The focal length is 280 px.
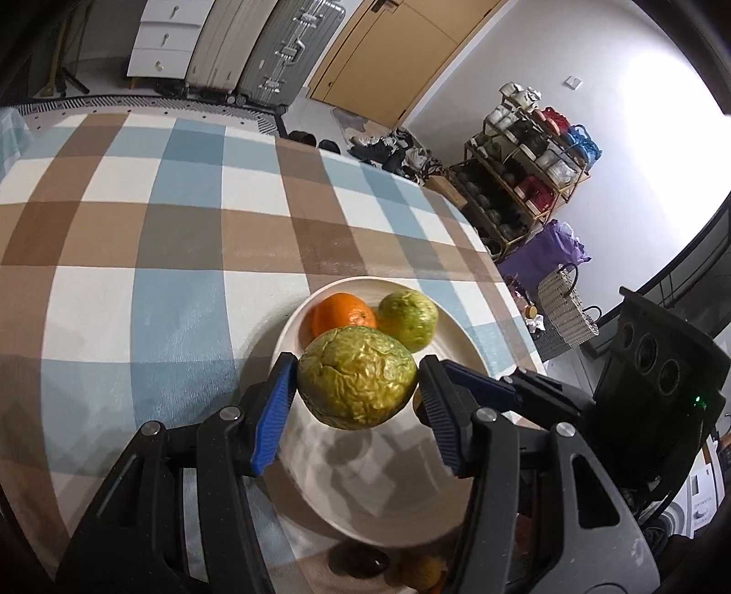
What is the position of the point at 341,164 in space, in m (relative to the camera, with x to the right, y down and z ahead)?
(-0.023, -0.167, 0.359)

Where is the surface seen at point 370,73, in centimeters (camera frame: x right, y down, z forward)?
(9.2, -164.9, 171.1)

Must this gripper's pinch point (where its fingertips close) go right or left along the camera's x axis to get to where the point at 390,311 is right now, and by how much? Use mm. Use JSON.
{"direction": "right", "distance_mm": 22}

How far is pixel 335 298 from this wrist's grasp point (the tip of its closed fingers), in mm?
52

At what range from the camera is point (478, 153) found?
1452mm

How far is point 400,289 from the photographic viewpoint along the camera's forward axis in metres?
0.227

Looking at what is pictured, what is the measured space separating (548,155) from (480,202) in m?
0.513

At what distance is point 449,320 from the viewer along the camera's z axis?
9.62 inches

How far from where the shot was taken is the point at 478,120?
1716mm

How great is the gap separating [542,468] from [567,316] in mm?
1111

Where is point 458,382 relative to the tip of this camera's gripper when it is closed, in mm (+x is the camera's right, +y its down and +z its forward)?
(56, 19, 14)

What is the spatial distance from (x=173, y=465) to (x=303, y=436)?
0.091 meters

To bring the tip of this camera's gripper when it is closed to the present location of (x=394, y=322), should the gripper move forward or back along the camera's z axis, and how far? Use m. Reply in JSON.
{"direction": "forward", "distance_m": 0.059}

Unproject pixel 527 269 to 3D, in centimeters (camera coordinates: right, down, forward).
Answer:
(86.7, -9.2, 126.5)

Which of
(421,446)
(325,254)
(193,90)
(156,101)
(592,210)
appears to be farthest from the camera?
(592,210)

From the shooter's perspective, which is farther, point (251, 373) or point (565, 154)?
point (565, 154)

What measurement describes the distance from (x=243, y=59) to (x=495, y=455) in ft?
5.280

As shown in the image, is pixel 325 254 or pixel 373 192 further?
pixel 373 192

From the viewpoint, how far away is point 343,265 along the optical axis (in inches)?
9.89

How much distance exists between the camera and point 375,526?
12.2cm

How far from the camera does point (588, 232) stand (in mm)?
1200

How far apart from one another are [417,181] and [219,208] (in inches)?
59.69

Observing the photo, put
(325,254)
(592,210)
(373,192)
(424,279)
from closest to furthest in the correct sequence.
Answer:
(325,254) < (424,279) < (373,192) < (592,210)

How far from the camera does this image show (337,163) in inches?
14.00

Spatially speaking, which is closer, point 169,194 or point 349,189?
point 169,194

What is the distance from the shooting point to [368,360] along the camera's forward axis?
10.3 cm

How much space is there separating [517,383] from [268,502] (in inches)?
6.38
